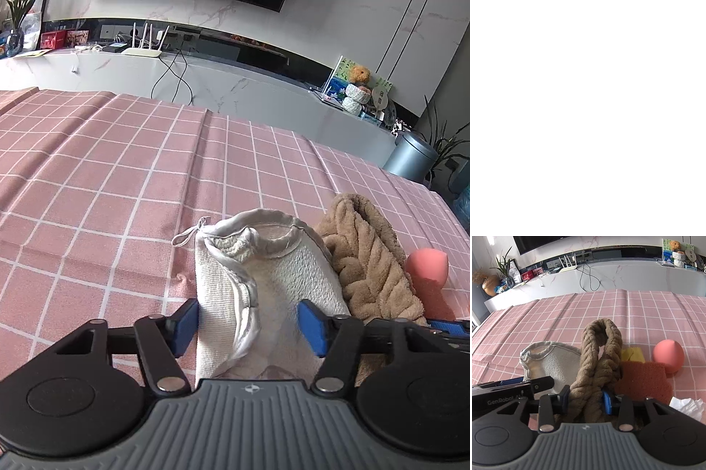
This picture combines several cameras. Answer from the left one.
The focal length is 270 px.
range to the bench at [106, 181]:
23.9 cm
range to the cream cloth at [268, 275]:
14.5 cm
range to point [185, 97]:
122.6 cm
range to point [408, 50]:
112.7 cm
